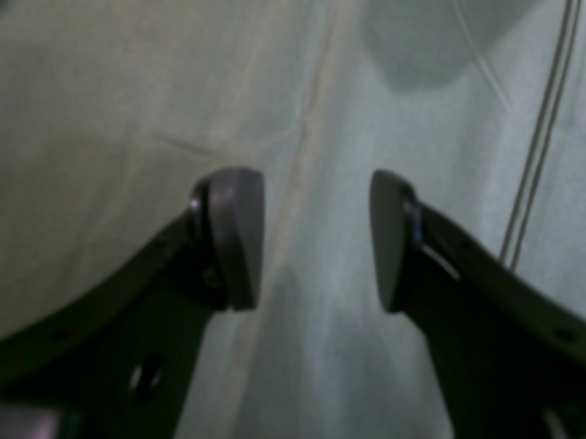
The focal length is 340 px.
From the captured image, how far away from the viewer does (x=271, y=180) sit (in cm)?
16.7

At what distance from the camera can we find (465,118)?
17.9 cm

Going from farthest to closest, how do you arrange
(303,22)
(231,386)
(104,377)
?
(303,22)
(231,386)
(104,377)

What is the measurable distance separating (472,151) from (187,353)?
0.553 ft

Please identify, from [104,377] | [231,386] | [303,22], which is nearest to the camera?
[104,377]

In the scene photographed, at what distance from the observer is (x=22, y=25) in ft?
0.579

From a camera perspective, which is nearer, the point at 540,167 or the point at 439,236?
the point at 439,236

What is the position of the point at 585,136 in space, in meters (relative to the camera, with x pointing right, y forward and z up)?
(0.168, 0.179, 0.048)

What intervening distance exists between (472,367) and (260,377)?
10.6 cm

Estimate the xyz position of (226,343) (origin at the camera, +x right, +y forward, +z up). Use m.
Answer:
(-0.029, 0.152, -0.056)

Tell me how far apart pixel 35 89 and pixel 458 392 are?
0.215 m

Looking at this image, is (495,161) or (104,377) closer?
(104,377)

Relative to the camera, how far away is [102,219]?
16.0 centimetres

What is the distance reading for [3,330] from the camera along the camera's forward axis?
148mm

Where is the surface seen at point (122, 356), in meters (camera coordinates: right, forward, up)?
(-0.031, 0.063, -0.025)

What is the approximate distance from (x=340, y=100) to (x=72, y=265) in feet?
0.492

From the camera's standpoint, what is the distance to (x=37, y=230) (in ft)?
0.515

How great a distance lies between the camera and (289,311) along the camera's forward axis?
15.6 cm

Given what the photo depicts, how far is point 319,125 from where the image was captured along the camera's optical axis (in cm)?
17.3

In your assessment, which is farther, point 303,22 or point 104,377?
point 303,22

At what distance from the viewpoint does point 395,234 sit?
0.087 metres

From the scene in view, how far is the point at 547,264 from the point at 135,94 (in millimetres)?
230

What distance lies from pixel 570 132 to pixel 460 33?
0.085m
